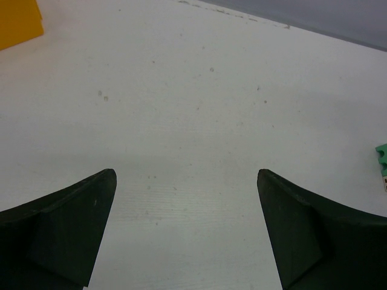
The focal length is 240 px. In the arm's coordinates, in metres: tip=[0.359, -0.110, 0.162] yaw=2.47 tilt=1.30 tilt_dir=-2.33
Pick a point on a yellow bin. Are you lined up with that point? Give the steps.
Yellow bin: pixel (18, 24)
Going straight down, the gripper lands at: (151, 221)
Offset right in the picture ~ -0.192 m
Offset up in the picture ~ 0.229 m
Picture right, in the arm's axes = (cos(yaw), sin(yaw)) = (cos(2.47), sin(2.47)) = (-0.783, 0.622)
Picture up, in the arm's axes = (-sin(yaw), cos(yaw)) = (-0.622, -0.783)
Move = offset right * picture right + offset up * picture up = -0.192 * (-0.783, 0.622) + 0.229 * (-0.622, -0.783) = (0.008, -0.299) m
New position = tip + move = (0.359, -0.110) + (0.008, -0.299) = (0.367, -0.409) m
Distance to move = sqrt(0.008**2 + (-0.299)**2) = 0.299 m
Lined up (within 0.02 m)? 0.299 >= 0.02, so no
